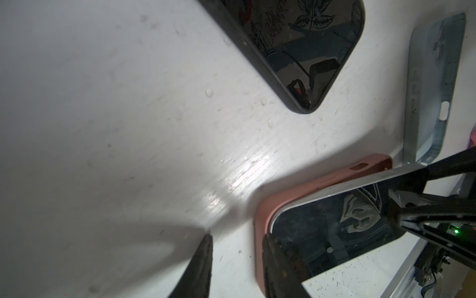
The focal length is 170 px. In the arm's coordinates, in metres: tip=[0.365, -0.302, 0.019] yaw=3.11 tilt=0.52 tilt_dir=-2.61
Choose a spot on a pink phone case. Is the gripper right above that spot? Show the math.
Pink phone case: at (377, 163)
Where the gripper would land: (229, 232)
Error right in the picture: about 0.125 m
Error up in the picture: about 0.028 m
Picture right, in the arm's axes = (cos(yaw), sin(yaw)) = (cos(3.11), sin(3.11)) = (-1.000, 0.032)
Picture up, in the arm's axes = (-sin(yaw), cos(yaw)) = (-0.032, -1.000)
Move = error right * picture right + error up * picture up = 0.125 * (-1.000, 0.032) + 0.028 * (-0.032, -1.000) = (-0.126, -0.024) m
New position = tip + move = (0.365, -0.302) + (-0.126, -0.024) = (0.239, -0.326) m
Distance to move = sqrt((-0.126)^2 + (-0.024)^2) = 0.128 m
Lined up (within 0.02 m)? 0.128 >= 0.02, so no
